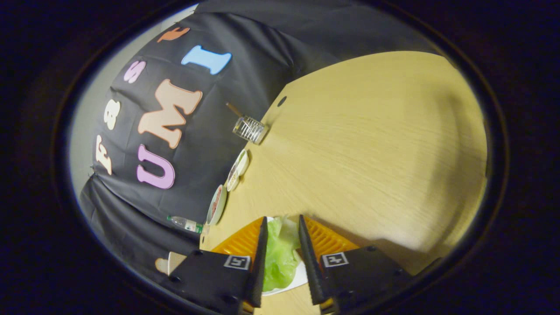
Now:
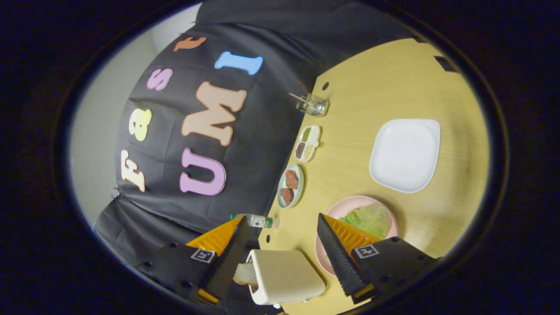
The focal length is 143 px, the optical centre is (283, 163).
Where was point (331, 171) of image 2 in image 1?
[234, 213]
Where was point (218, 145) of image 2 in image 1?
[168, 146]
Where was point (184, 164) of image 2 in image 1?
[140, 158]
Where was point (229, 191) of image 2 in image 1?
[177, 188]
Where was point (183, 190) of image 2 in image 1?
[139, 179]
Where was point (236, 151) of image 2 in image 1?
[184, 153]
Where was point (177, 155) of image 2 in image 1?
[135, 148]
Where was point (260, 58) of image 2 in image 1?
[228, 56]
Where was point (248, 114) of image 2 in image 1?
[200, 118]
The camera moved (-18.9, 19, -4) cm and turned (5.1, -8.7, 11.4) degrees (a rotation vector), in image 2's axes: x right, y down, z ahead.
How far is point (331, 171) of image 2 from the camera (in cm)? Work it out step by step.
Match in image 1: (234, 213)
Lens distortion: too large to triangulate
Depth by eye ≈ 41.0 cm
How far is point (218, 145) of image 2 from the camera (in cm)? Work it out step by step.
Match in image 1: (168, 146)
Lens distortion: too large to triangulate
Depth by eye ≈ 77.3 cm
